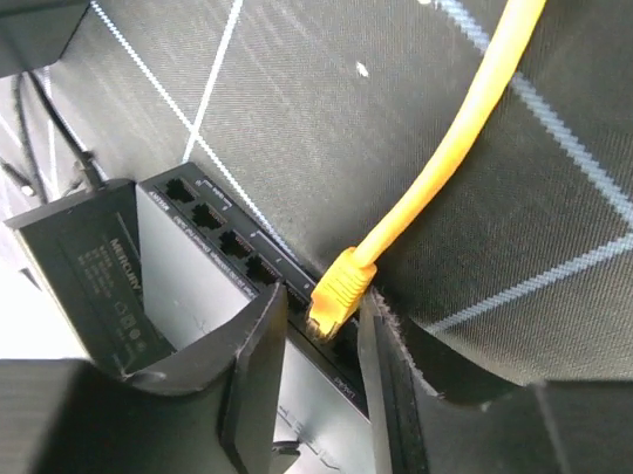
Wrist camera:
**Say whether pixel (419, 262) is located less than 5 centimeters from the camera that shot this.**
no

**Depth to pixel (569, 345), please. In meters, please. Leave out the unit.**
0.108

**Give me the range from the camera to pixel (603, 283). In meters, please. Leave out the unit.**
0.096

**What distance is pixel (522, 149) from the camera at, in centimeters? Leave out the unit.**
9.5

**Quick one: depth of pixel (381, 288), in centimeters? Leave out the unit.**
14.6

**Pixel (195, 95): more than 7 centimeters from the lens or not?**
yes

